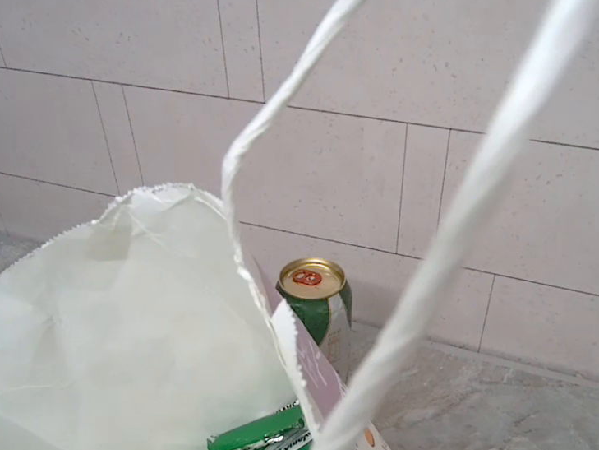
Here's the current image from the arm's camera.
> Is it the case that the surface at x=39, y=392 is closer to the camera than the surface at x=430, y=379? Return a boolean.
True
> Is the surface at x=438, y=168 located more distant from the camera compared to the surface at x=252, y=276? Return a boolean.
True
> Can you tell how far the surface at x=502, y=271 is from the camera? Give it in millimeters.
~516 millimetres.
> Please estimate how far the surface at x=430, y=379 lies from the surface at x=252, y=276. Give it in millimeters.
~399 millimetres.
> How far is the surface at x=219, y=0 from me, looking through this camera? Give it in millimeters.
~525 millimetres.
